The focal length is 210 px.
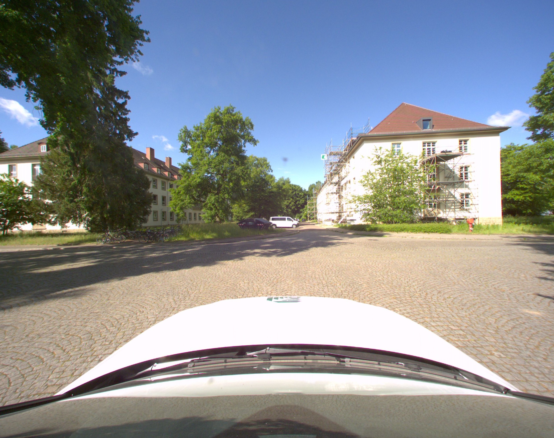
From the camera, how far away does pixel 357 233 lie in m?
19.9

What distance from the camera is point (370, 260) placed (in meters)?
7.08

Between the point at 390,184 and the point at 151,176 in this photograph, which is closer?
the point at 390,184

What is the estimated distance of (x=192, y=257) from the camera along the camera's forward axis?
8.76 metres

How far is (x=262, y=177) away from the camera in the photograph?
200ft

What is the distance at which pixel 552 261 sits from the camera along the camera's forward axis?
6400 millimetres

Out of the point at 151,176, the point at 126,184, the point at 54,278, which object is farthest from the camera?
the point at 151,176

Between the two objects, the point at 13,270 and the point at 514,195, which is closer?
the point at 13,270

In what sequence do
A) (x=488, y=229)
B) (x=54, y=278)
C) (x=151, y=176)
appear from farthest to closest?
(x=151, y=176) > (x=488, y=229) > (x=54, y=278)

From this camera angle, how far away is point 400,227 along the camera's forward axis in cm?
1828

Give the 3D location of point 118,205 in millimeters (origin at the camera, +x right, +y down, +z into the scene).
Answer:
(-17949, -1340, 22946)

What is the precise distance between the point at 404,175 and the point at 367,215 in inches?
217

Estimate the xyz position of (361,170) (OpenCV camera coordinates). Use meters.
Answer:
(9.71, -5.58, 25.07)

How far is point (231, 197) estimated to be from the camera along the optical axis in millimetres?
36376

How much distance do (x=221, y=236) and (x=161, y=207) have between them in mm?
36356

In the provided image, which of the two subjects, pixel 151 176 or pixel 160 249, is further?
pixel 151 176

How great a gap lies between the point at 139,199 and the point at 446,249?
99.9 ft

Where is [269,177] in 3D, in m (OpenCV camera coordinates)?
(-3.41, -11.68, 61.09)

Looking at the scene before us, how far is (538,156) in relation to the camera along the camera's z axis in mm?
18679

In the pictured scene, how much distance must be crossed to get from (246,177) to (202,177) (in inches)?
289

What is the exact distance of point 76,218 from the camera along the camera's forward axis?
66.0 ft

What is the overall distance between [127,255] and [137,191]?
19596 mm

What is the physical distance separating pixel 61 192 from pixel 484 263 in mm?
30625
